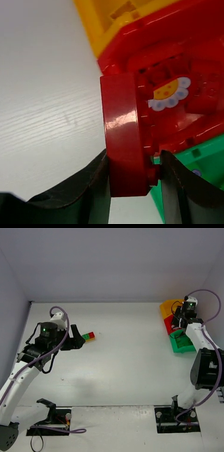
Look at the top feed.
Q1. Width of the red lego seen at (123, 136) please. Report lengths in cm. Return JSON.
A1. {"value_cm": 2.6}

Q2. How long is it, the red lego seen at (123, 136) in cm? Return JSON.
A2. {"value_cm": 6.6}

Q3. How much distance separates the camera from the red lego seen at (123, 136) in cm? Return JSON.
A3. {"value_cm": 12.9}

